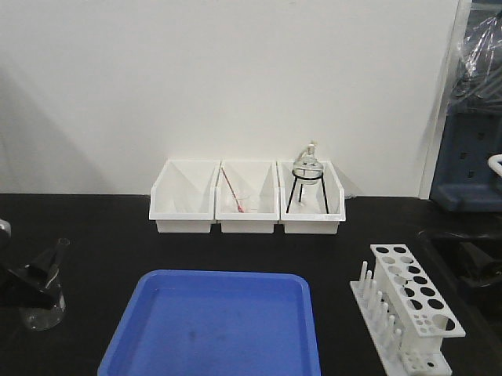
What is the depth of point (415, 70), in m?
1.00
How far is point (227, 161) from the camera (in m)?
1.10
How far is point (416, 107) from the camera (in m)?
1.04
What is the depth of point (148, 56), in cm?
99.7
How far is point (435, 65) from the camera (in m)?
0.99
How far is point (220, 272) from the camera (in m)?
0.78
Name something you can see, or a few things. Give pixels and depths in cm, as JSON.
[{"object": "red glass thermometer", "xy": [240, 208], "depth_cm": 103.9}, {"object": "glass flask on tripod", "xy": [308, 169], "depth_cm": 100.5}, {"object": "plastic bag of pegs", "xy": [478, 90], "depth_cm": 92.0}]
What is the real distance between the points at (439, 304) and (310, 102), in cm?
60.7
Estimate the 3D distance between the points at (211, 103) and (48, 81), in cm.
43.4
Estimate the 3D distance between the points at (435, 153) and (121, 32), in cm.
90.0
